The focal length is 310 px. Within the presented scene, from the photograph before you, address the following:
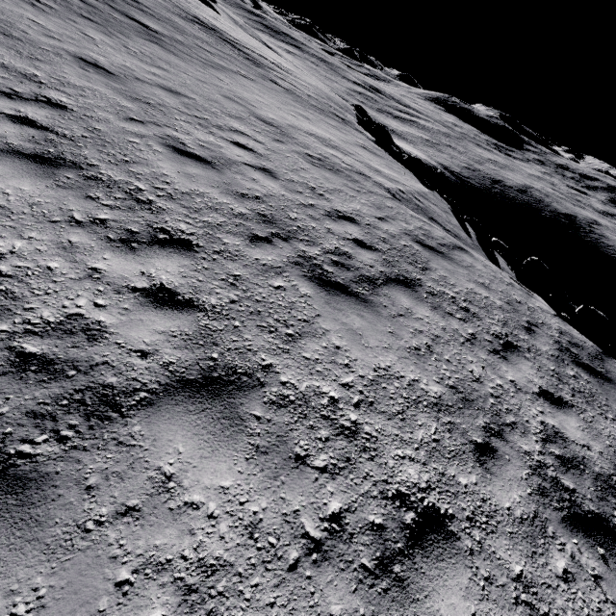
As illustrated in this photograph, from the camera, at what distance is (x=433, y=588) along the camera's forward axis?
2.33m

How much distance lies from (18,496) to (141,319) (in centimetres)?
156

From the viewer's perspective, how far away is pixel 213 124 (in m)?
7.96

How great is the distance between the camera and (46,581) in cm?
164

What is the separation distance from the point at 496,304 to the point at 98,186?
7.61 meters

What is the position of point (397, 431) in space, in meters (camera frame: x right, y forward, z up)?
(0.95, 3.24, -1.30)

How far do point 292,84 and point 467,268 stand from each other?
17.5 meters

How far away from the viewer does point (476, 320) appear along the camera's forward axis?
19.0 ft

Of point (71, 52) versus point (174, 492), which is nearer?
point (174, 492)

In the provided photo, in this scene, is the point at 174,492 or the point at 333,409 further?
the point at 333,409

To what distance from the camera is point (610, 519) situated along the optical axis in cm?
353

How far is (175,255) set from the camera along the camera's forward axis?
385cm

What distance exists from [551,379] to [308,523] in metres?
5.15

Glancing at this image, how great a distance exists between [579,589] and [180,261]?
520 cm

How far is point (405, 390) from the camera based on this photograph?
373 cm

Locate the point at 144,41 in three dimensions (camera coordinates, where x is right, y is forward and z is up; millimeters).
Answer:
(-5926, 11188, 9667)

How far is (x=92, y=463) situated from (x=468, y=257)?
29.0 feet

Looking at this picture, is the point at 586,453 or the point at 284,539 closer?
the point at 284,539

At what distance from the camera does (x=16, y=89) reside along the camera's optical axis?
5.28 m

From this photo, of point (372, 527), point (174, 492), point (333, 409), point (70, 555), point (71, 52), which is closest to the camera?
point (70, 555)

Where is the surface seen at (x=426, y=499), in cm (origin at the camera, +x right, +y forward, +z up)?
(109, 283, -175)

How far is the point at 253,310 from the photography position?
12.1 feet

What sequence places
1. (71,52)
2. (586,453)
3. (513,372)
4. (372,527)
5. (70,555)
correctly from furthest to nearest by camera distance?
(71,52) → (513,372) → (586,453) → (372,527) → (70,555)
